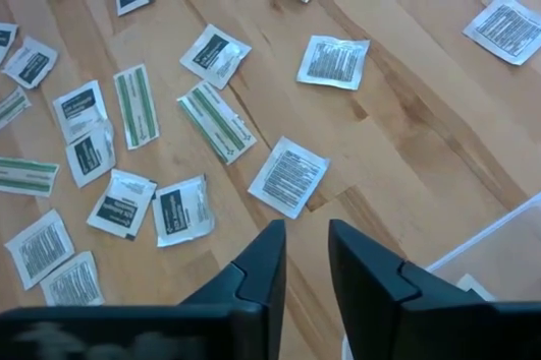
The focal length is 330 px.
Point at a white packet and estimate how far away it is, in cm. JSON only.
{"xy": [217, 52], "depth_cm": 32.9}
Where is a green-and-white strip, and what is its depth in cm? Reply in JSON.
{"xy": [131, 79], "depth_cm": 34.1}
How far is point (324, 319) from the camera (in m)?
0.25
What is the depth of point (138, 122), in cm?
32.5
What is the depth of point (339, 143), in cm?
28.3
